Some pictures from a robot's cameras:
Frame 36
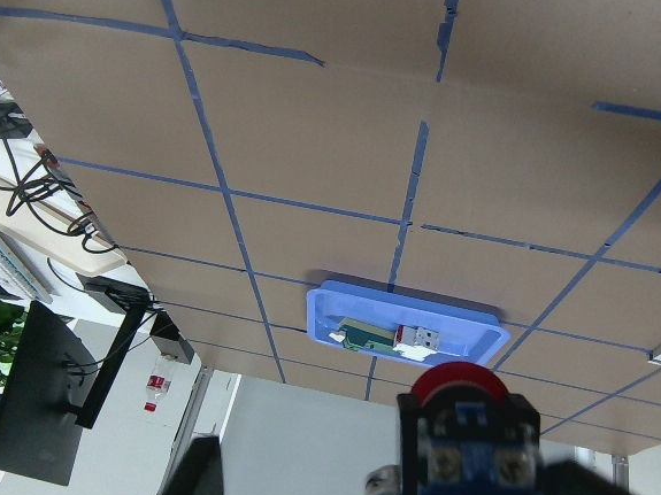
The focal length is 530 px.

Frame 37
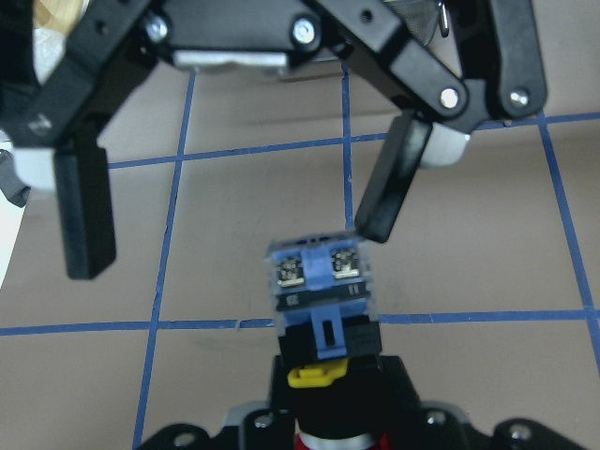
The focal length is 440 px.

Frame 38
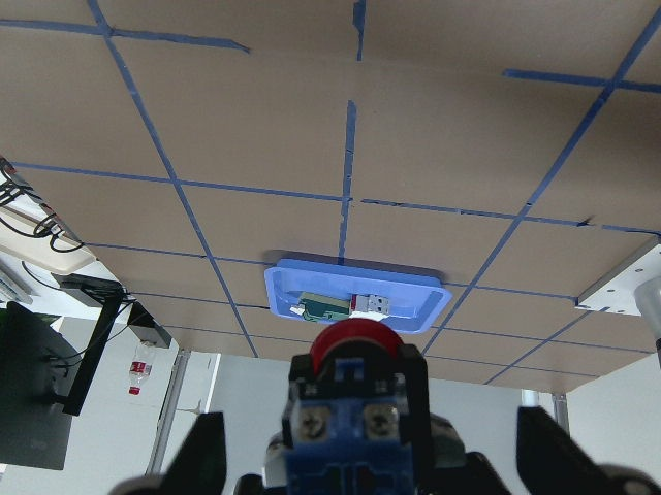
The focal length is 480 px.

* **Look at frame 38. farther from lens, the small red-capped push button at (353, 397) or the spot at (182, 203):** the spot at (182, 203)
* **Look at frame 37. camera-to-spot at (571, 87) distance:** 50.7 cm
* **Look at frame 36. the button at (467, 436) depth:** 15.0 cm
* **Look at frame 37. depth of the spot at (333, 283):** 12.7 cm
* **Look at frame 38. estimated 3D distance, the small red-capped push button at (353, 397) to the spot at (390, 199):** 50.9 cm
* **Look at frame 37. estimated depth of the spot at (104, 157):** 12.2 cm
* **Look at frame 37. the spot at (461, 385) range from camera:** 42.6 cm
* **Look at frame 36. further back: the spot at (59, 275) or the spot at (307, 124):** the spot at (59, 275)
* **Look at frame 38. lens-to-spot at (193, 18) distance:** 42.7 cm
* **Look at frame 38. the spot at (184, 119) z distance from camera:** 54.8 cm
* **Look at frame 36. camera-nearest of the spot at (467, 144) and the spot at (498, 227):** the spot at (467, 144)
